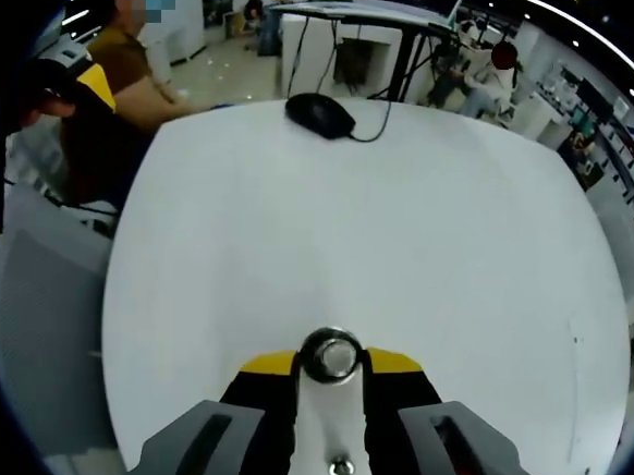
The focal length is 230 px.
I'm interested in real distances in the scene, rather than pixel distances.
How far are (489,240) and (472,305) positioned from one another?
94 millimetres

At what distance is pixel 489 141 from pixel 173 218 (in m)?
0.555

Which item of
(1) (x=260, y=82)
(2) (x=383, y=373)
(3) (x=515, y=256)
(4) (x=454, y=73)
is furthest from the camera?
(1) (x=260, y=82)

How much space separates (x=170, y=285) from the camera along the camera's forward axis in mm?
176

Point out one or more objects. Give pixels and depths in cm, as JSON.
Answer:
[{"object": "large upright bolt", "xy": [336, 357], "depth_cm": 10.4}, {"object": "large washer", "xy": [331, 335], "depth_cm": 12.3}, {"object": "black mouse", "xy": [320, 113], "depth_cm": 27.3}]

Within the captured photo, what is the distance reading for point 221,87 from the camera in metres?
2.008

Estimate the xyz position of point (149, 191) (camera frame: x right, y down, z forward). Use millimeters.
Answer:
(-210, -61, 231)

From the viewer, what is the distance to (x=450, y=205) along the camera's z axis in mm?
240

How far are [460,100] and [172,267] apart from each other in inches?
89.56

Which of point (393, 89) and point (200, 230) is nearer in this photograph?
point (200, 230)

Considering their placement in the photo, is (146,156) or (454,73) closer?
(146,156)

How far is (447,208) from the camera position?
237 mm

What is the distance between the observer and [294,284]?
0.606 ft

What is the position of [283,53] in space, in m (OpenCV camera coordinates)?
(-0.286, -1.519, 1.446)

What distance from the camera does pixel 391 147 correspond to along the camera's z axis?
0.284 metres

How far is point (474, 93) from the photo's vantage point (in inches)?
49.09

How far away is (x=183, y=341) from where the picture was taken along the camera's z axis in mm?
153

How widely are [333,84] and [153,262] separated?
7.378ft
